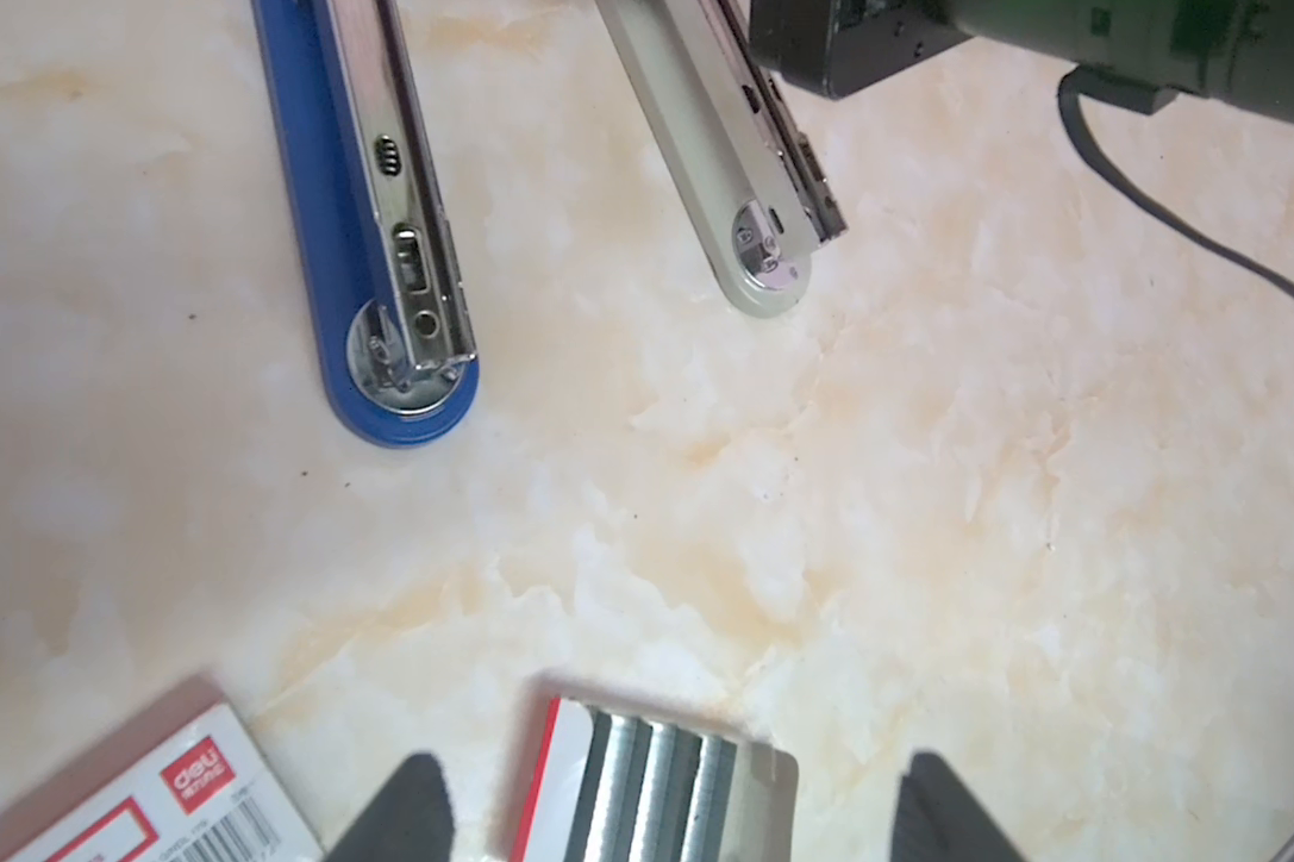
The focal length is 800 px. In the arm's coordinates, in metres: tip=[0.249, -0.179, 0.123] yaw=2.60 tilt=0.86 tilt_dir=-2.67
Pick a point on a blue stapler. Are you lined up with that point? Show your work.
Blue stapler: pixel (360, 167)
Where the gripper would land if it went straight down: (402, 674)
Gap right in the picture ~ -0.023 m
Gap up in the picture ~ 0.106 m
Picture right, in the arm's axes = (cos(yaw), sin(yaw)) = (cos(2.60), sin(2.60)) = (-0.857, 0.516)
Picture up, in the arm's axes = (-sin(yaw), cos(yaw)) = (-0.516, -0.857)
Move = gap right * picture right + gap up * picture up = -0.023 * (-0.857, 0.516) + 0.106 * (-0.516, -0.857) = (-0.035, -0.103) m
New position = tip + move = (0.249, -0.179) + (-0.035, -0.103) = (0.214, -0.282) m
Length of the move = sqrt((-0.035)**2 + (-0.103)**2) = 0.109 m
Lined up (within 0.02 m)? 0.109 >= 0.02, so no
